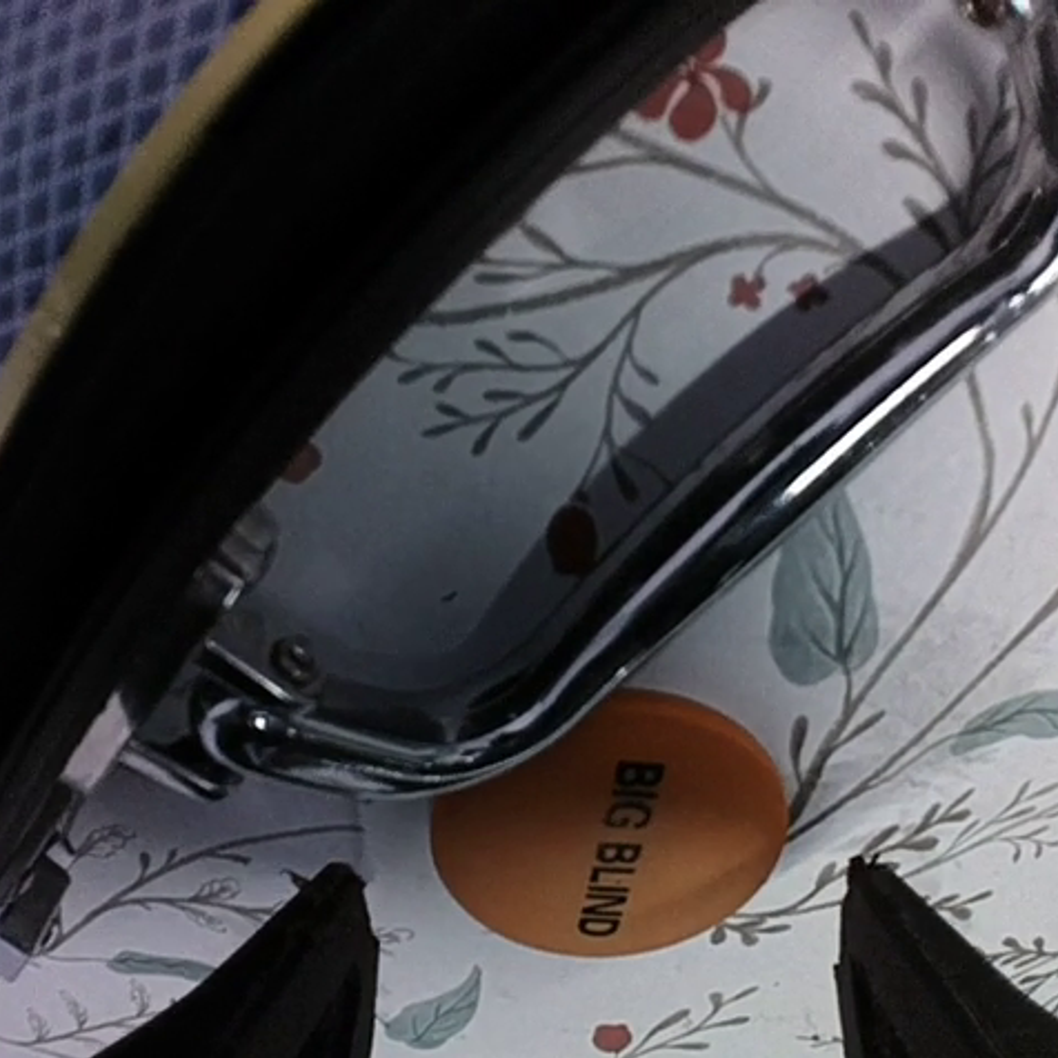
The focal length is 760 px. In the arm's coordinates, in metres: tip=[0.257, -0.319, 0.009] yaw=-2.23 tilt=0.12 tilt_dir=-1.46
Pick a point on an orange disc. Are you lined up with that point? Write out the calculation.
Orange disc: at (627, 839)
Spot straight below the gripper: (605, 890)
Offset right in the picture ≈ 0.003 m
Offset up in the picture ≈ 0.010 m
Picture right, in the arm's axes = (cos(yaw), sin(yaw)) = (cos(-2.23), sin(-2.23)) = (-0.612, -0.790)
Picture up, in the arm's axes = (-sin(yaw), cos(yaw)) = (0.790, -0.612)
Move = offset right × picture right + offset up × picture up = 0.003 × (-0.612, -0.790) + 0.010 × (0.790, -0.612) = (0.006, -0.008) m
Target = tip + move = (0.257, -0.319) + (0.006, -0.008) = (0.263, -0.327) m
Length of the move = √(0.006² + (-0.008)²) = 0.010 m
Lined up (within 0.02 m)? 0.010 < 0.02, so yes
